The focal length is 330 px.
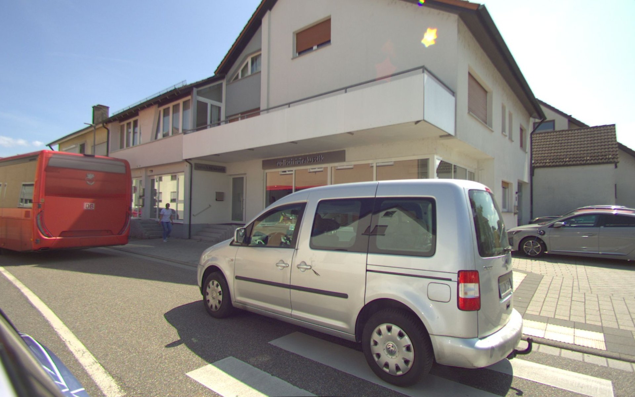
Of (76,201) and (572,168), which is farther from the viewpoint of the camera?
(572,168)

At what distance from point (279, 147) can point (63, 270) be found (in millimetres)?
6924

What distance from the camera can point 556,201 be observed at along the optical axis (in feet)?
59.8

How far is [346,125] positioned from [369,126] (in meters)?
0.73

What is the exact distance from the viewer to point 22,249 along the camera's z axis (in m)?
8.64

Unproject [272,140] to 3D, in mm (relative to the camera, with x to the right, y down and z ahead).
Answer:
(-1320, -1817, 10840)

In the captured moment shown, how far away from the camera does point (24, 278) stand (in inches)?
273

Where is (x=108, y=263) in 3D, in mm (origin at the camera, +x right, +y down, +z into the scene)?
(-5641, 1788, 9129)

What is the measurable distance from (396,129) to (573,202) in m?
15.0

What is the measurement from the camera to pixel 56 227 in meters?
8.59

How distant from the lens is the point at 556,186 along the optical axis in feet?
59.9

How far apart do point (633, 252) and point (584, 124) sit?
67.0ft

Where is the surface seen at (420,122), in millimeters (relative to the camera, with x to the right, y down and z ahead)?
(2598, -1759, 7978)

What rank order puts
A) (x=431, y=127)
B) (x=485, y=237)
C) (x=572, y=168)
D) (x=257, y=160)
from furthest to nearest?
(x=572, y=168), (x=257, y=160), (x=431, y=127), (x=485, y=237)

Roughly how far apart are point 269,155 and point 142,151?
8383 millimetres

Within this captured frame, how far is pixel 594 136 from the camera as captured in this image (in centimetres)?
1885

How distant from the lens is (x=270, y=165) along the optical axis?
46.4ft

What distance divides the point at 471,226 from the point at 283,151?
10.1m

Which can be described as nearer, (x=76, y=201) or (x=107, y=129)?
(x=76, y=201)

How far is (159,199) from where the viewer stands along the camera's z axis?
679 inches

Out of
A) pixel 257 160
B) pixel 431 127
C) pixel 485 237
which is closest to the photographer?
pixel 485 237

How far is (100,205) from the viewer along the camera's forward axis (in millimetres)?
9554

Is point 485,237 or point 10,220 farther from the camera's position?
point 10,220
